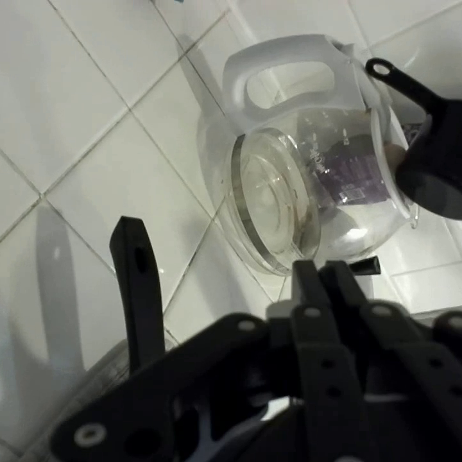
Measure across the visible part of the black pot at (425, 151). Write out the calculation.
Actual size ≈ 7.8 cm
Edge pixels: (406, 194), (449, 99)
Size in pixels = √((449 - 406)² + (194 - 99)²) = 104 px
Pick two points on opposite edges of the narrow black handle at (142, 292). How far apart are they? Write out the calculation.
Actual size ≈ 2.1 cm
Edge pixels: (121, 296), (160, 289)
Size in pixels = √((160 - 121)² + (296 - 289)²) = 40 px
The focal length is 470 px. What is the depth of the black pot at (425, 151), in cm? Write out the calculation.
Distance = focal length · actual size / size in pixels = 470 · 7.8 / 104 = 35.2 cm
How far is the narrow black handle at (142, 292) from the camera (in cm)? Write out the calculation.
Distance = focal length · actual size / size in pixels = 470 · 2.1 / 40 = 24.7 cm
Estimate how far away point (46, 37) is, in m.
0.310
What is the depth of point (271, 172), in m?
0.494
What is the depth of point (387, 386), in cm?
10.7
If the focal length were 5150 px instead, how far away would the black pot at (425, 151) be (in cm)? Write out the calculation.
Distance = focal length · actual size / size in pixels = 5150 · 7.8 / 104 = 386.2 cm
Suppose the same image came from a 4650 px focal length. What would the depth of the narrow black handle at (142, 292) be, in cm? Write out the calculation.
Distance = focal length · actual size / size in pixels = 4650 · 2.1 / 40 = 244.1 cm
